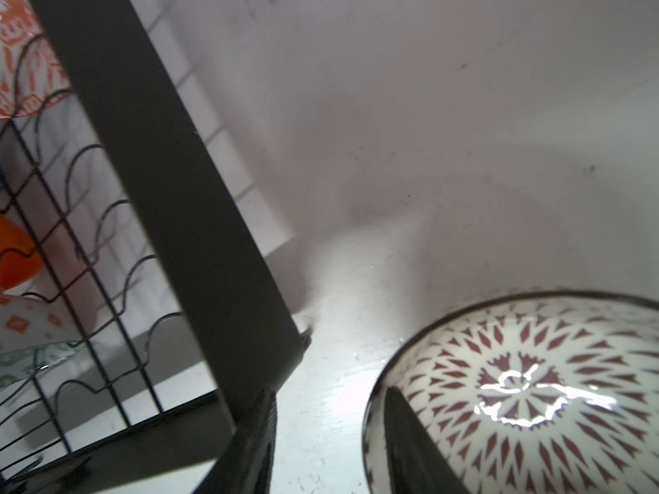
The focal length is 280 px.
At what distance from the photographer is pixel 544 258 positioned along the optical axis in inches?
4.62

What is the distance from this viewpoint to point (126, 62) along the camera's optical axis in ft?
0.376

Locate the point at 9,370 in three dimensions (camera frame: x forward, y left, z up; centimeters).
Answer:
(21.3, 24.4, -8.8)

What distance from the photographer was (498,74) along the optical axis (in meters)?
0.111

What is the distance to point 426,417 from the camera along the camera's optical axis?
124 millimetres

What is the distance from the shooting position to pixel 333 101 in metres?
0.134

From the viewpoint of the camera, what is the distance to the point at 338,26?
0.128 metres

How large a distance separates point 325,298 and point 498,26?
0.137m

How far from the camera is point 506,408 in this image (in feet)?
0.403

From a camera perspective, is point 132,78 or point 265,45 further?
point 265,45

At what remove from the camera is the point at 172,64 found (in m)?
0.159

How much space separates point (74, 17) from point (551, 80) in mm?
182

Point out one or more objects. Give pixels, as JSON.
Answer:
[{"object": "dark lattice", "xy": [111, 317]}]

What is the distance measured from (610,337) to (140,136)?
0.184 metres

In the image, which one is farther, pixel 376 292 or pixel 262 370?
pixel 376 292

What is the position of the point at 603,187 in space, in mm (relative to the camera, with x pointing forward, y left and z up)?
(106, -106, 21)

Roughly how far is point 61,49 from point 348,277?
139mm
